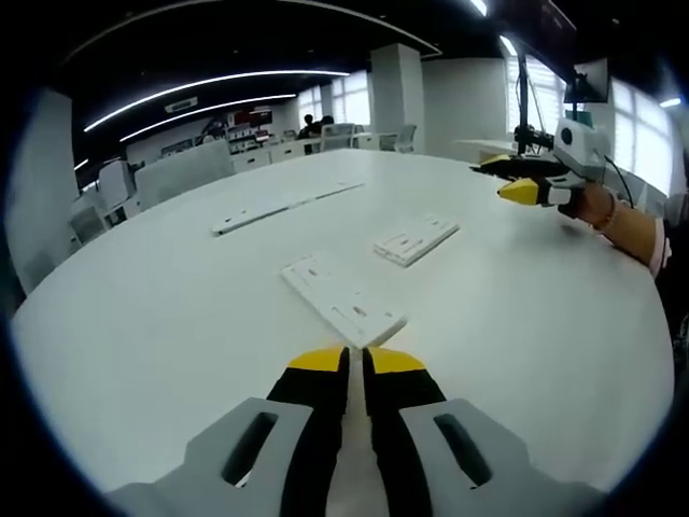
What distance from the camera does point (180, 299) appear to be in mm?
188

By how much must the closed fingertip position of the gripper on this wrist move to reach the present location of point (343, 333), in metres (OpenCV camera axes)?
(-0.004, 0.003, 0.022)

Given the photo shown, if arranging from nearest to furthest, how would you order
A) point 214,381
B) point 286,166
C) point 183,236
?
point 214,381 < point 183,236 < point 286,166

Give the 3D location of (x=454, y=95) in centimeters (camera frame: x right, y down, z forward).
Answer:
(186.5, -288.7, 314.2)

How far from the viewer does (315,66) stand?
3754 mm

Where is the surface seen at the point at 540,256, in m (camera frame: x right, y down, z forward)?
(0.214, 0.004, 0.195)

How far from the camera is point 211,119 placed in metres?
3.97

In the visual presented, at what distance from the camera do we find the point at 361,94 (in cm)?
475.9

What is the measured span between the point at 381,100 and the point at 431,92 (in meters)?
1.03

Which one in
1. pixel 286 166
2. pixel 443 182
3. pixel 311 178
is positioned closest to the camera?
pixel 443 182

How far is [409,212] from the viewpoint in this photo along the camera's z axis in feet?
1.03

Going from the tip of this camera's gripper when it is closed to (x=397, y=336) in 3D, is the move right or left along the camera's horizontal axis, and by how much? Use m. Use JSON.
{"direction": "right", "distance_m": 0.032}

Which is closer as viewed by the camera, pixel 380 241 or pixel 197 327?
pixel 197 327

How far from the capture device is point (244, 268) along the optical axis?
0.737 feet

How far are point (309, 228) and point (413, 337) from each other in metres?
0.20

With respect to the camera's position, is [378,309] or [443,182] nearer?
[378,309]

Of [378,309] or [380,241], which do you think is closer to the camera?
[378,309]

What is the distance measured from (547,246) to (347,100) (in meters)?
6.28

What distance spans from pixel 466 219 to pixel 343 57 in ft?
17.29

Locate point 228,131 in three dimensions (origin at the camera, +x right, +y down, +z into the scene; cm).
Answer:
(-292.9, -284.9, 424.8)

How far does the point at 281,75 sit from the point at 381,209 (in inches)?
219.55

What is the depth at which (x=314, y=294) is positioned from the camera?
18.5 centimetres

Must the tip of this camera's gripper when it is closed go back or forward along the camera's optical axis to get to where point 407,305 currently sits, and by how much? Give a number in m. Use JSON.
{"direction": "forward", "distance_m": 0.041}

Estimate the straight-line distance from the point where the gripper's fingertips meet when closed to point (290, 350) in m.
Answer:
0.04

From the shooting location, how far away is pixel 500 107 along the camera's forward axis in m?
2.72

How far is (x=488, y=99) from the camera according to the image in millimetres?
2802

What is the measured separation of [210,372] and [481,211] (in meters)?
0.38
